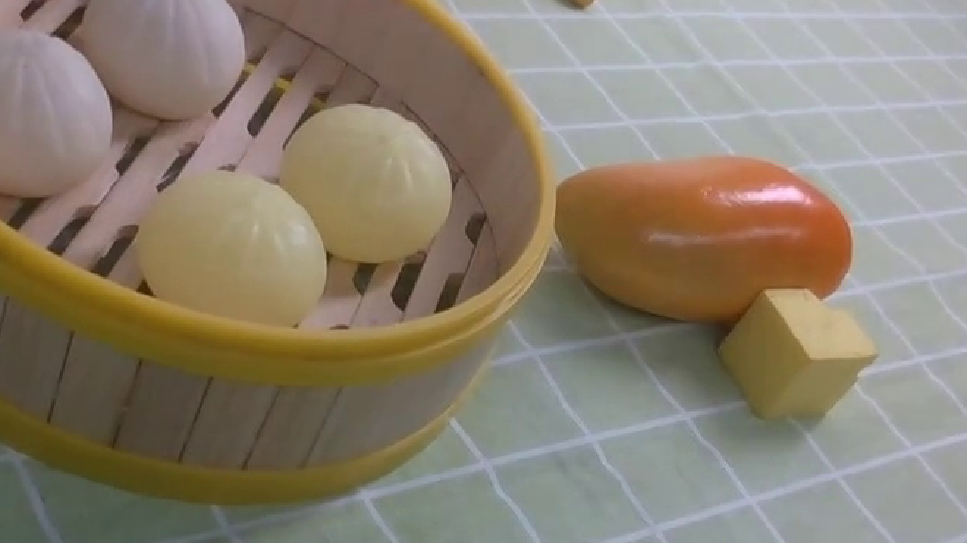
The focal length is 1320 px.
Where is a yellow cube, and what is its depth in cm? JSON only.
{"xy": [794, 350], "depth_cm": 48.5}
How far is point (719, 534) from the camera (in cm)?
45.6
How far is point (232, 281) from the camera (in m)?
0.363
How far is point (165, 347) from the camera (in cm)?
33.2
